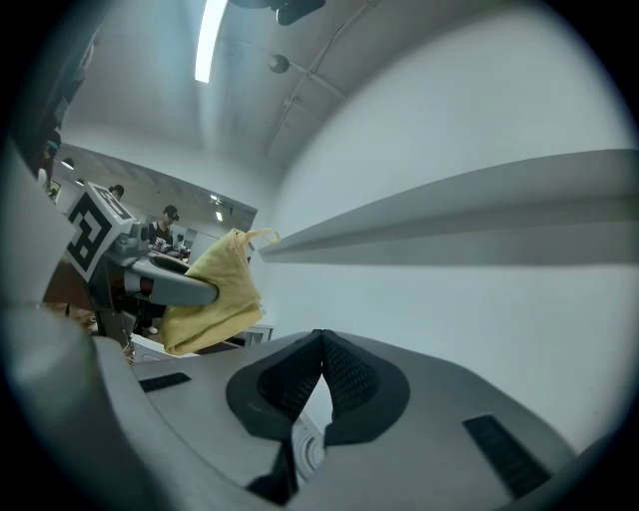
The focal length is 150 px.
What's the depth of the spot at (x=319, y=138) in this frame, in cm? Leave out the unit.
127.5
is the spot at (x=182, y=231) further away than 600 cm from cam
nope
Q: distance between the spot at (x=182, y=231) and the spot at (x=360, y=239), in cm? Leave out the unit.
472.2
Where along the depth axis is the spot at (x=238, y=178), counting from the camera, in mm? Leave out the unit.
2063
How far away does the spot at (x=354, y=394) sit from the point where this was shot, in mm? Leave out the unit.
64
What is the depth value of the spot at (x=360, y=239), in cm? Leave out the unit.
66.2
